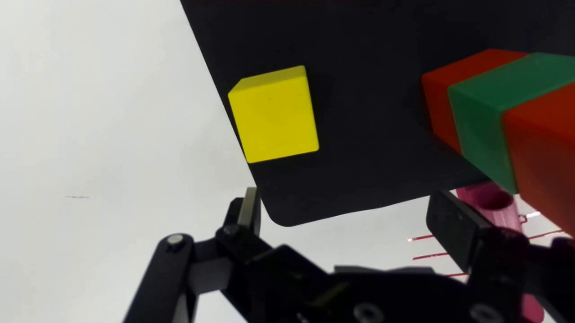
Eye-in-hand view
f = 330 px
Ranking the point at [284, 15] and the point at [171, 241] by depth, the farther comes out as the point at [284, 15].
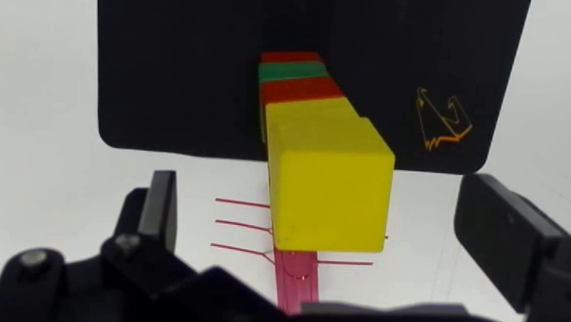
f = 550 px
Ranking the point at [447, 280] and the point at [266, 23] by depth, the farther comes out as the point at [447, 280].
